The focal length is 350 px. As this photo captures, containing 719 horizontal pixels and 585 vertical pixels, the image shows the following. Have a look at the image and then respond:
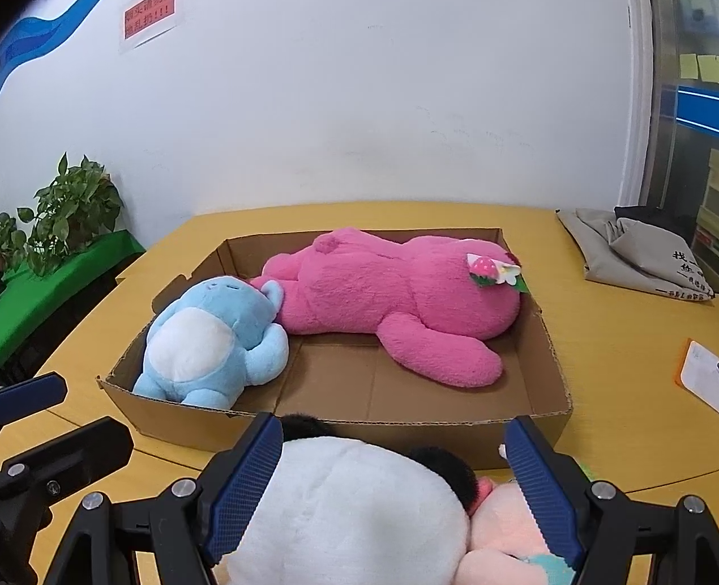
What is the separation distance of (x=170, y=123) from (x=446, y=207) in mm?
784

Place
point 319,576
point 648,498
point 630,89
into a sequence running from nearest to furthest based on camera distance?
point 319,576
point 648,498
point 630,89

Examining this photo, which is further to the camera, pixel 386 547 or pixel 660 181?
pixel 660 181

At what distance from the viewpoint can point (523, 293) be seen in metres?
0.350

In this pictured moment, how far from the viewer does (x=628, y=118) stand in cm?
64.4

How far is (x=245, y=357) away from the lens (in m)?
0.340

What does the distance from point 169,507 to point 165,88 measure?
3.380 feet

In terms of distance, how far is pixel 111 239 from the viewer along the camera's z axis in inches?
38.29

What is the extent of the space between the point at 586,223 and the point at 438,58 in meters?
0.502

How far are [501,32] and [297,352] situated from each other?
82.0 centimetres

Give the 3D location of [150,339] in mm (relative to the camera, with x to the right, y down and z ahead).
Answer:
(-241, 48, 345)

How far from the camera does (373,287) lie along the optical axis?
37.6cm

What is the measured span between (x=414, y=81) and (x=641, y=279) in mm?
639

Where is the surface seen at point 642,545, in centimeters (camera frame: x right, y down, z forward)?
(6.8, 6.1, 4.6)

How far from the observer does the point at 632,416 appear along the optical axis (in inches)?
10.40

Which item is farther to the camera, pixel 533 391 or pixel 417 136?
pixel 417 136

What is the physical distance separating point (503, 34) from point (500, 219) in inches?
18.52

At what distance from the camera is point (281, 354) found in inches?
14.14

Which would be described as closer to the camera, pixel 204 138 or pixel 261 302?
pixel 261 302

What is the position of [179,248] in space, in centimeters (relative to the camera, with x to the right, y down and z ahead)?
(-43.2, -11.1, 75.4)

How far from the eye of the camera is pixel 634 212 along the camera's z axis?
66.1 centimetres

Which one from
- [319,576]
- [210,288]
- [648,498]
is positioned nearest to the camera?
[319,576]

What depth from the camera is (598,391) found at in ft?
0.995
